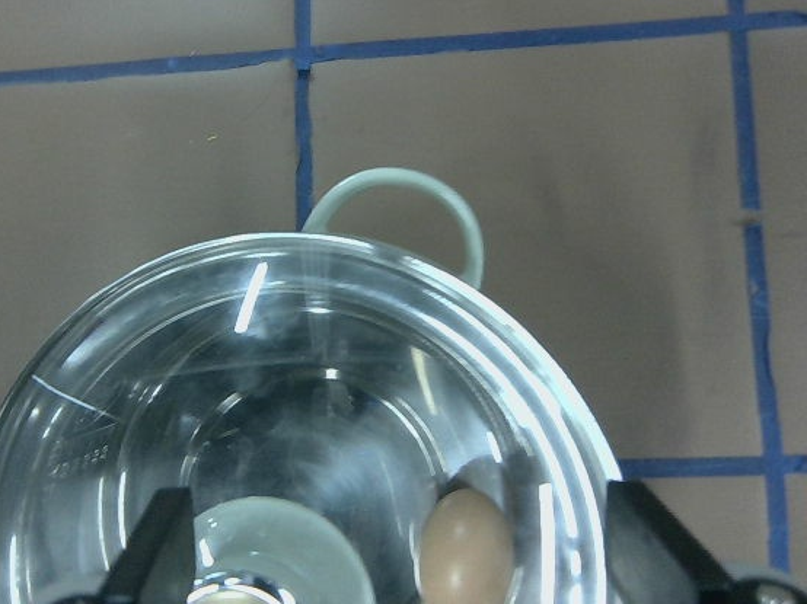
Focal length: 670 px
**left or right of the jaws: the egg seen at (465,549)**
Right

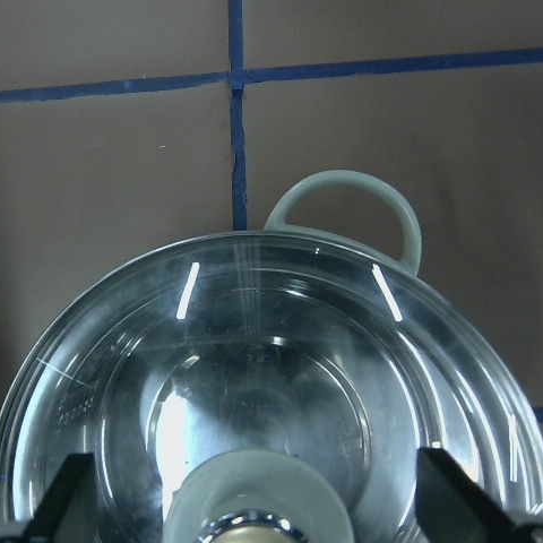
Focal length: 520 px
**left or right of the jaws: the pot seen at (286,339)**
Right

